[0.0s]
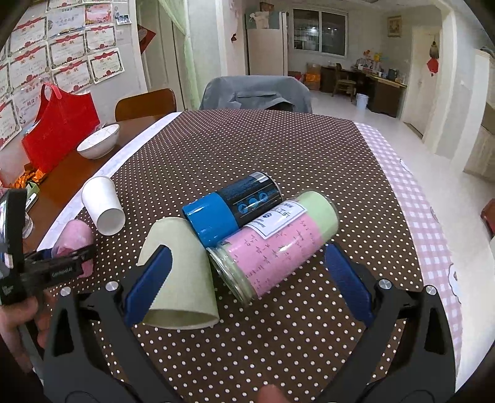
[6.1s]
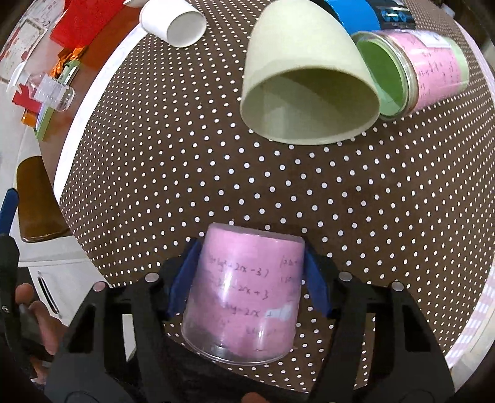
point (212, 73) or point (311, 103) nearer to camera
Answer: Point (311, 103) is closest.
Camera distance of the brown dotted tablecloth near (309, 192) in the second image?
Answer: About 12.0 cm.
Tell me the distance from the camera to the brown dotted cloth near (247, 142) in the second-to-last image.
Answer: The brown dotted cloth near (247, 142) in the second-to-last image sits about 42.6 cm away.
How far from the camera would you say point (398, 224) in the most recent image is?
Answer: About 10.2 cm from the camera.
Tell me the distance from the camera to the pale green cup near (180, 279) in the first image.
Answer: Depth: 13.2 cm.
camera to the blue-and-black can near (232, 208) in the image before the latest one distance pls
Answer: I'd estimate 20.1 cm.
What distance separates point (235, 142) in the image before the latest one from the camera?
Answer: 42.9 cm, roughly.
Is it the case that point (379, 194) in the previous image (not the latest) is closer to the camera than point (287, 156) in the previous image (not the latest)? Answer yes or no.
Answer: Yes
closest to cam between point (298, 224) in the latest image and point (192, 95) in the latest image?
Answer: It looks like point (298, 224) in the latest image is nearer.
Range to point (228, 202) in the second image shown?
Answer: I'd estimate 13.0 cm.
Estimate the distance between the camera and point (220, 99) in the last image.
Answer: Somewhere near 14.3 cm.
